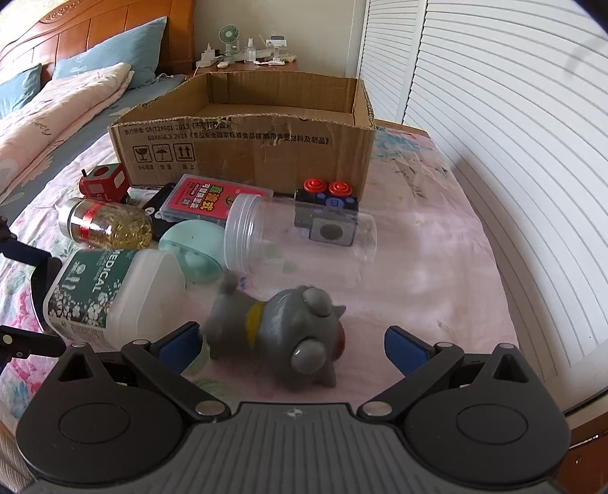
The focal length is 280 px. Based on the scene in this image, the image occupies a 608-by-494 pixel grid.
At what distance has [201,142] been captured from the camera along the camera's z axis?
221 mm

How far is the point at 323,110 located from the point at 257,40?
1.159 meters

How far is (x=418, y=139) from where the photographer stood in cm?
38.1

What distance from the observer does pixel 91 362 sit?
0.065 meters

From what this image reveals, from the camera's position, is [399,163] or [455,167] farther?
[455,167]

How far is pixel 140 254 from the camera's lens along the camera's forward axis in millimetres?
148

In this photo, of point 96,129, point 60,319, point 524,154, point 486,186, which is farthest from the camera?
point 96,129

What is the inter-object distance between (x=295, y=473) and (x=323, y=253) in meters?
0.182

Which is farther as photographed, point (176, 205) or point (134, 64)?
point (134, 64)

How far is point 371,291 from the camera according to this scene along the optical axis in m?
0.190

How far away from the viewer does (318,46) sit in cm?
116.1

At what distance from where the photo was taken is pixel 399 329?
12.1cm

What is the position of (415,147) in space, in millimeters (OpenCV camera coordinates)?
(171, -161, 355)

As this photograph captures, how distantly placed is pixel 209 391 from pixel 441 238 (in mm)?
214

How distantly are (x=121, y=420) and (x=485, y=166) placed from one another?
1.752 ft

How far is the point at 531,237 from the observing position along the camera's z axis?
0.953ft

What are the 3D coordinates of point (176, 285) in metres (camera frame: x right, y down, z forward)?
(-0.071, 0.015, 0.160)
